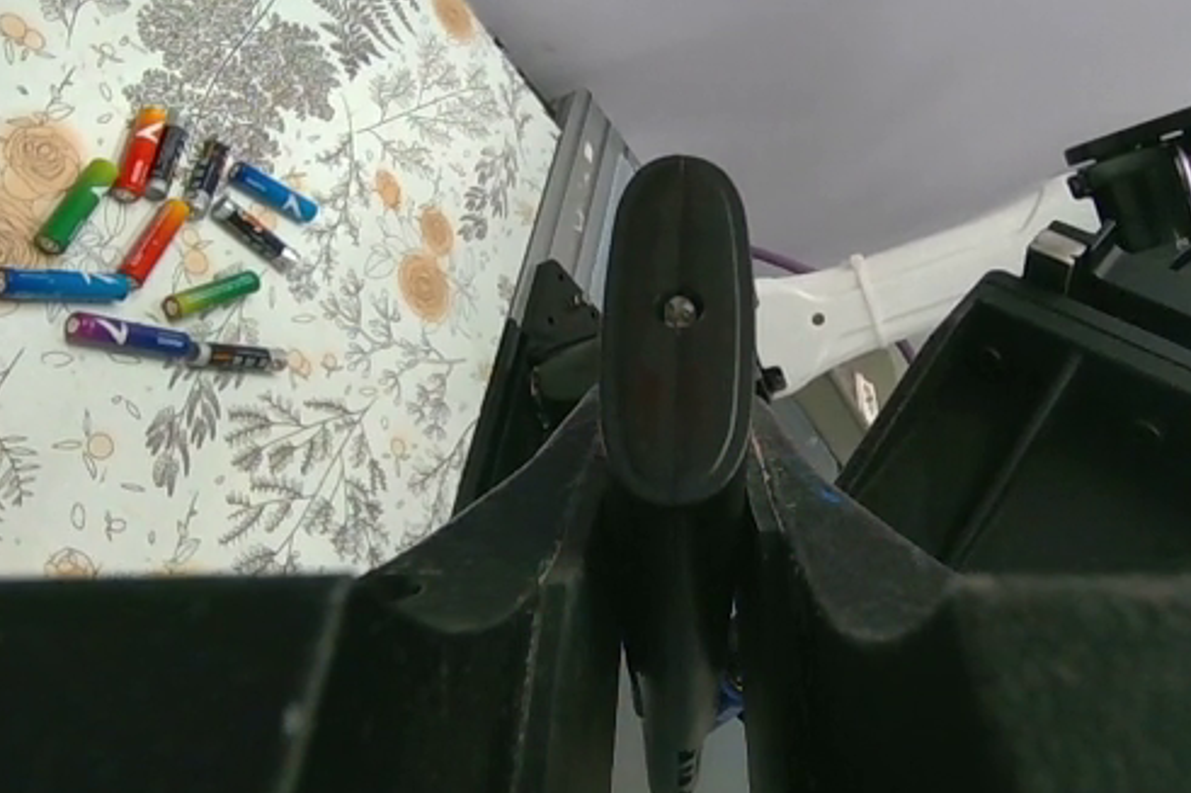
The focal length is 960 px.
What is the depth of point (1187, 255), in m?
0.204
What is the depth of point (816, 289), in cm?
50.2
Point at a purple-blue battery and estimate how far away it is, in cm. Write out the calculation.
Location: (90, 331)
Edges: (65, 326), (195, 347)
Apparent span = √((195 − 65)² + (347 − 326)²) = 132 px
Actual span ≈ 4.5 cm
Depth = focal length × actual span / apparent span = 960 × 4.5 / 132 = 32.7 cm
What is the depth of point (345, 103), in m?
0.506
